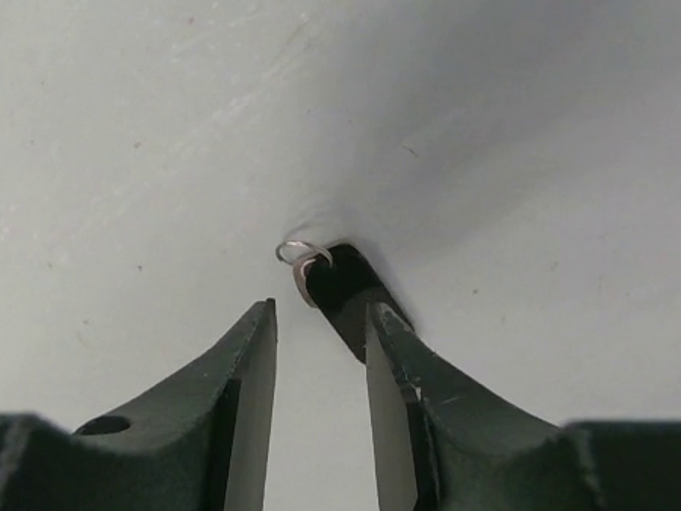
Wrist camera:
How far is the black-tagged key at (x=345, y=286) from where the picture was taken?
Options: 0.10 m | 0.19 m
0.19 m
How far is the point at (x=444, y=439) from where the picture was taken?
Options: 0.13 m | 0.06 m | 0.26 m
0.06 m
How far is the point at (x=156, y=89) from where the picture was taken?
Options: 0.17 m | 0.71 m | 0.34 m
0.17 m
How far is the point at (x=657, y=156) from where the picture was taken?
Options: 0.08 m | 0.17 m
0.17 m
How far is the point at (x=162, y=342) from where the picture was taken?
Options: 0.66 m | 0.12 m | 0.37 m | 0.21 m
0.21 m
